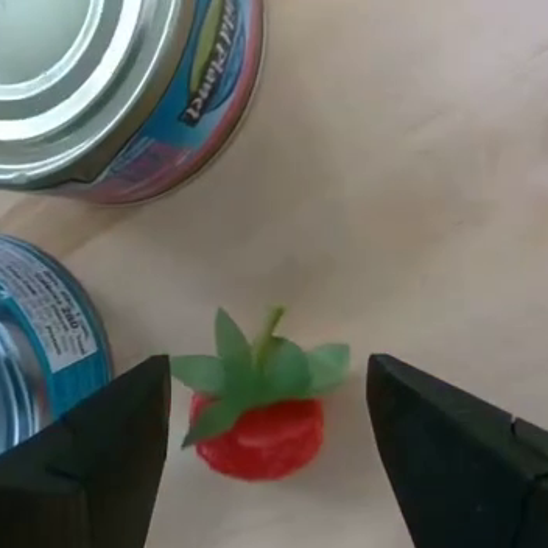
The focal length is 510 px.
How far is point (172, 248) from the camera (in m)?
0.137
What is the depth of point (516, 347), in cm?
11.5
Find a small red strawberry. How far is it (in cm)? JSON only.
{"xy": [257, 436], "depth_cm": 12.2}
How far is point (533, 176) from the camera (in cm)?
10.9
